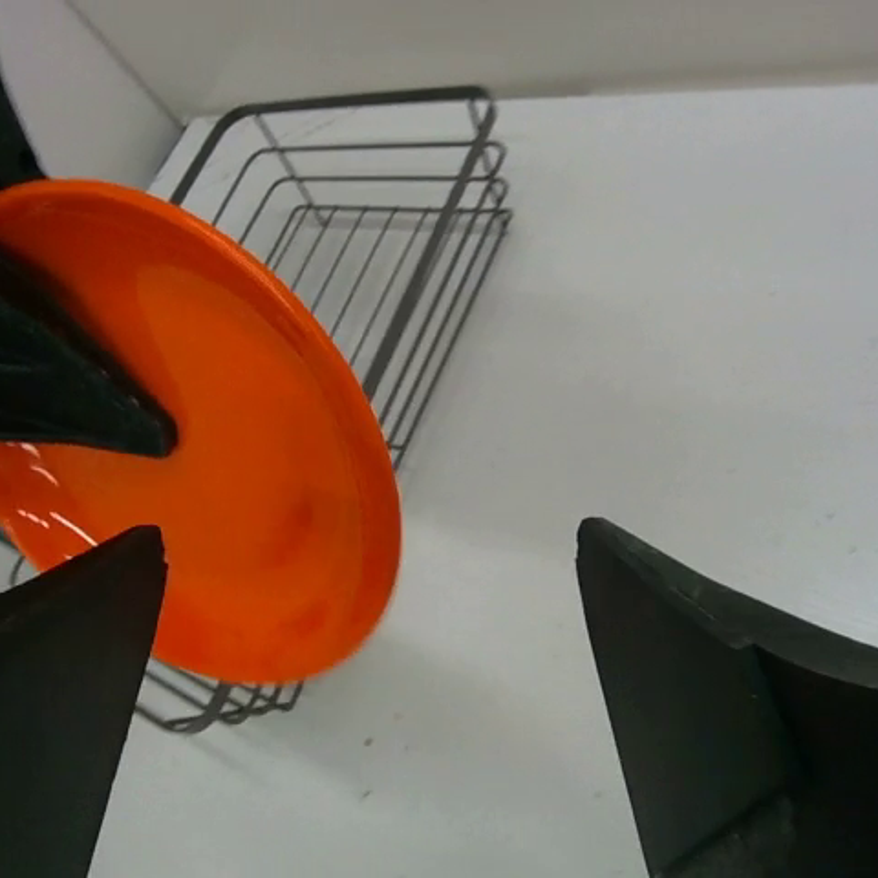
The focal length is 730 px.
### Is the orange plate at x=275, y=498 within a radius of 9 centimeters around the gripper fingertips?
Yep.

